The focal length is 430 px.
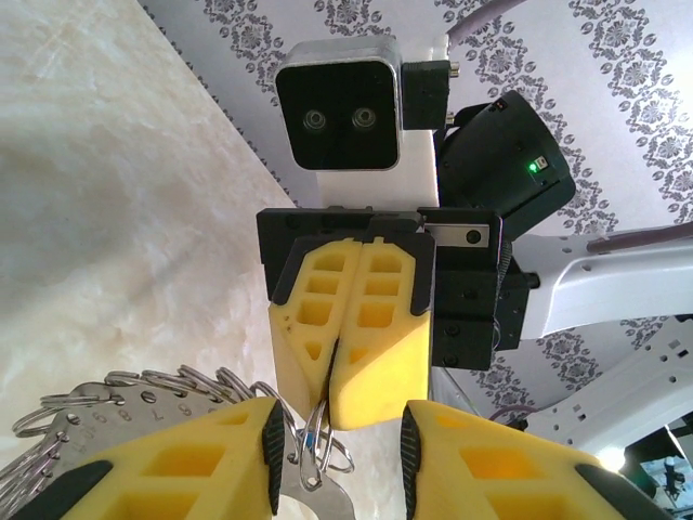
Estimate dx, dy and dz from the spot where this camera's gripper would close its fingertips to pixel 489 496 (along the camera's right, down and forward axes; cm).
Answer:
(2.0, -0.2, -3.6)

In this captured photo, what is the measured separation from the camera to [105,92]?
1.258 feet

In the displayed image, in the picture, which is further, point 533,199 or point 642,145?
point 642,145

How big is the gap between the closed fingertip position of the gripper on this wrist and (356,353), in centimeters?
2.6

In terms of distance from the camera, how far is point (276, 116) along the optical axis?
25.96 inches

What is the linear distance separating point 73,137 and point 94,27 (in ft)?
0.59

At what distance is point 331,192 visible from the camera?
18.2 centimetres

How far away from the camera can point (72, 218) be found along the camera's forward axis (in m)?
0.28

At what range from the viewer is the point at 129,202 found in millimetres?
337

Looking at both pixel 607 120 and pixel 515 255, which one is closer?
pixel 515 255

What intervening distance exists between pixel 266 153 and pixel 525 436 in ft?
2.17

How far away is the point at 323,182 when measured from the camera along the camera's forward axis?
17.9 centimetres

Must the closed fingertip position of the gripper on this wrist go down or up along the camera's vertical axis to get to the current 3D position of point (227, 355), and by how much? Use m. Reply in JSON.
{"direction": "down", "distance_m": 0.039}

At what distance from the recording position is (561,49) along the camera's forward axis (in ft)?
1.86

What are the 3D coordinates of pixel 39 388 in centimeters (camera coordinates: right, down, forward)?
(-15.2, 6.3, 21.4)

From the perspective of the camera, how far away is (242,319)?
14.94 inches

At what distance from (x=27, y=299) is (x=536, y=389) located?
0.82 m

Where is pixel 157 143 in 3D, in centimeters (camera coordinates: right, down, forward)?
(-17.6, -11.6, 41.0)

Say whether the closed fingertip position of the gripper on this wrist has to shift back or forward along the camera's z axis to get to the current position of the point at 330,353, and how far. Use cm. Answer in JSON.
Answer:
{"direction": "forward", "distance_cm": 2.5}

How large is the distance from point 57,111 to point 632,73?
0.67 meters

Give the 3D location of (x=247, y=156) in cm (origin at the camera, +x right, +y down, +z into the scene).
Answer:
(-12.3, -14.3, 56.8)

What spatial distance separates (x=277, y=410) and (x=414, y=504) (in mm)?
33

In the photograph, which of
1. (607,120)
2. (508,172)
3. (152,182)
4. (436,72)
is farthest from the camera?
(607,120)

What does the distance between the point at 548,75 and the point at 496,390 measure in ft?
1.81

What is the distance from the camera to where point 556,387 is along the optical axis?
31.19 inches

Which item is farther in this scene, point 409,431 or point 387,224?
point 387,224

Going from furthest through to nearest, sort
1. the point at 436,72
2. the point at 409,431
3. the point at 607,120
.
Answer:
the point at 607,120
the point at 436,72
the point at 409,431
